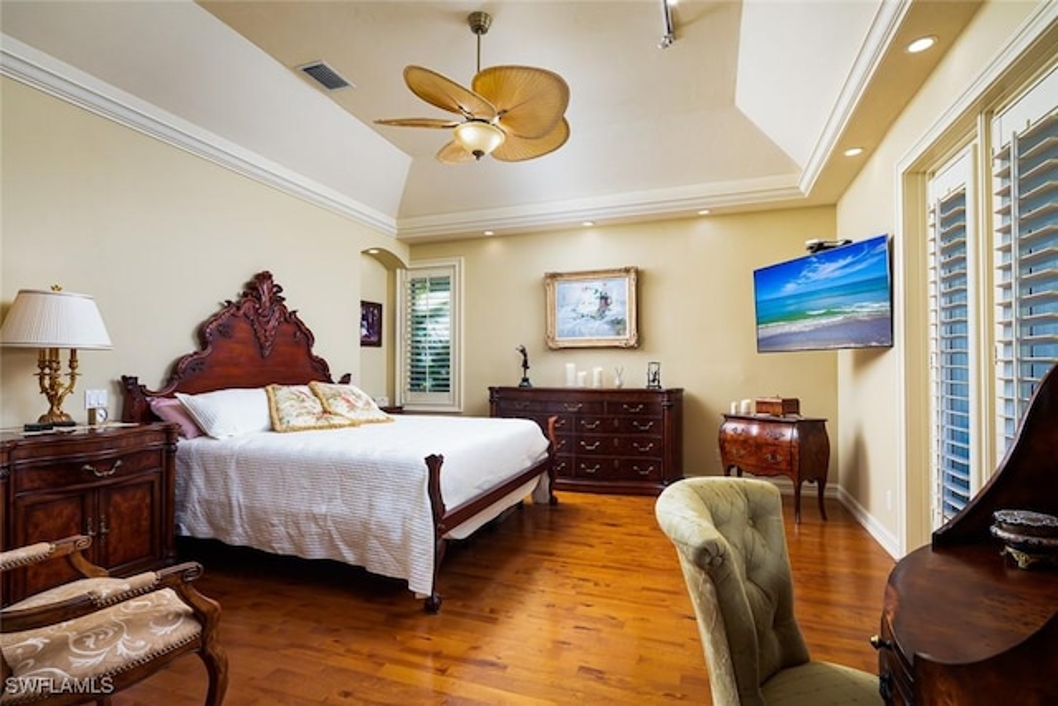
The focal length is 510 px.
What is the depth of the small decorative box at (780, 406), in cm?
420.7
